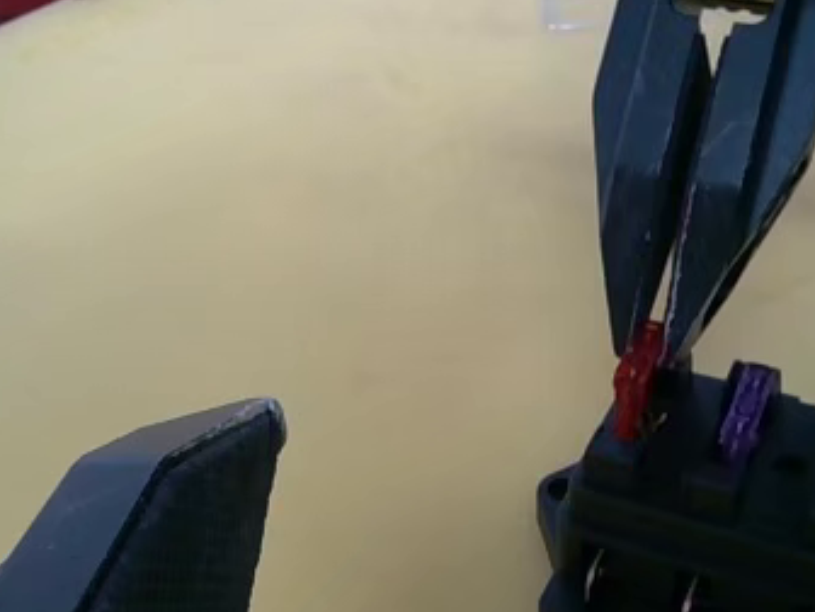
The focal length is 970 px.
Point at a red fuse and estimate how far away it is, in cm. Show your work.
Location: (643, 355)
Opposite edges: (619, 438), (650, 321)
Apparent size = sqrt((650 - 619)^2 + (438 - 321)^2) = 121 px
True size ≈ 2.0 cm
Distance from the camera = focal length * true size / apparent size = 970 * 2.0 / 121 = 16.0 cm
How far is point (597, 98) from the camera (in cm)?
15.6
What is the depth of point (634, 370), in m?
0.15
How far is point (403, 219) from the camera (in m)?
0.26
